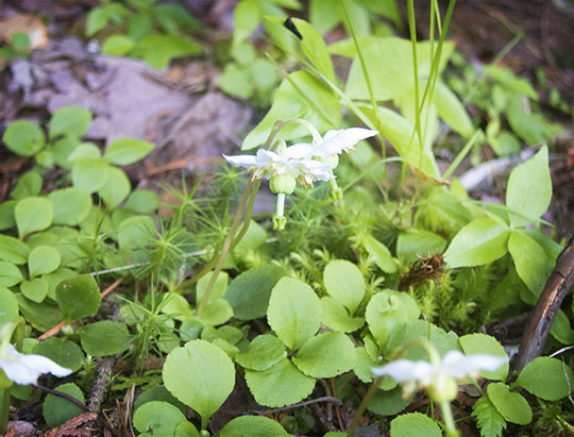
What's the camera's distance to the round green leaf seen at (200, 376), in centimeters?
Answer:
It's about 12.7 cm away.
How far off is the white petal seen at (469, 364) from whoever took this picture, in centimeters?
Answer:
Roughly 9.4 cm from the viewpoint.
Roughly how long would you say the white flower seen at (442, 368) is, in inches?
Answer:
0.7 in end to end.
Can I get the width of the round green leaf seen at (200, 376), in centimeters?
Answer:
About 1.3 cm, judging by the image.
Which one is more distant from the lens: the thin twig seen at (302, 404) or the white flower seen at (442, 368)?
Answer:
The thin twig is more distant.
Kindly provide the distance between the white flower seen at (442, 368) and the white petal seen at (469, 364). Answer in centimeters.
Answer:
My estimate is 0.4 cm.
